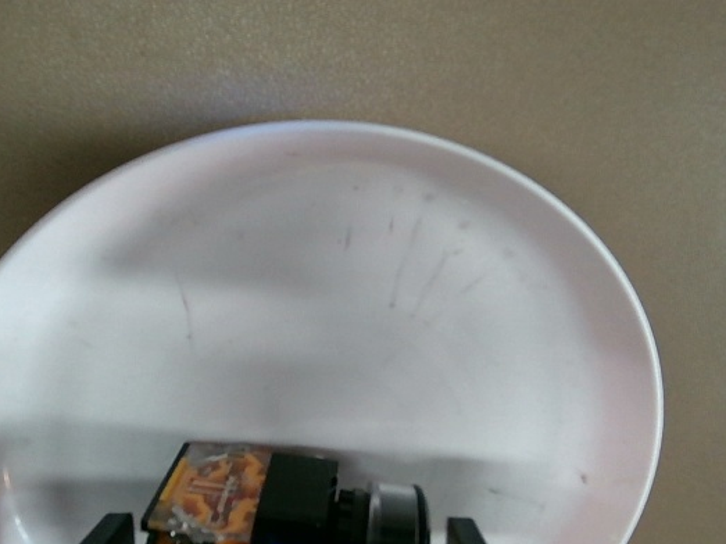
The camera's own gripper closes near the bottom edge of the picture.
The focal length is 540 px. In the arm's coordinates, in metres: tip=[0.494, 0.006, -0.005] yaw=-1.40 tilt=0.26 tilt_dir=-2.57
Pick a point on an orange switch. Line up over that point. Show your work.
Orange switch: pixel (260, 533)
Going straight down, the gripper lands at: (295, 529)
Error right in the image ≈ -0.010 m
Error up in the image ≈ 0.027 m
Image right, in the arm's axes = (cos(yaw), sin(yaw)) = (cos(-1.40), sin(-1.40)) = (0.170, -0.985)
Image up, in the arm's axes = (-sin(yaw), cos(yaw)) = (0.985, 0.170)
Move = error right · image right + error up · image up = -0.010 · (0.170, -0.985) + 0.027 · (0.985, 0.170) = (0.025, 0.014) m
Target = tip + move = (0.494, 0.006) + (0.025, 0.014) = (0.519, 0.020) m
Length of the move = √(0.025² + 0.014²) = 0.029 m
Lined up before moving (within 0.02 m)? 0.029 ≥ 0.02, so no
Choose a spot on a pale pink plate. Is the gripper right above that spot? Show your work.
Pale pink plate: pixel (301, 278)
Going straight down, the gripper lands at: (295, 529)
Error right in the image ≈ 0.004 m
Error up in the image ≈ 0.080 m
Image right, in the arm's axes = (cos(yaw), sin(yaw)) = (cos(-1.40), sin(-1.40)) = (0.170, -0.985)
Image up, in the arm's axes = (-sin(yaw), cos(yaw)) = (0.985, 0.170)
Move = error right · image right + error up · image up = 0.004 · (0.170, -0.985) + 0.080 · (0.985, 0.170) = (0.079, 0.010) m
Target = tip + move = (0.494, 0.006) + (0.079, 0.010) = (0.573, 0.016) m
Length of the move = √(0.079² + 0.010²) = 0.080 m
Lined up (within 0.02 m)? 0.080 ≥ 0.02, so no
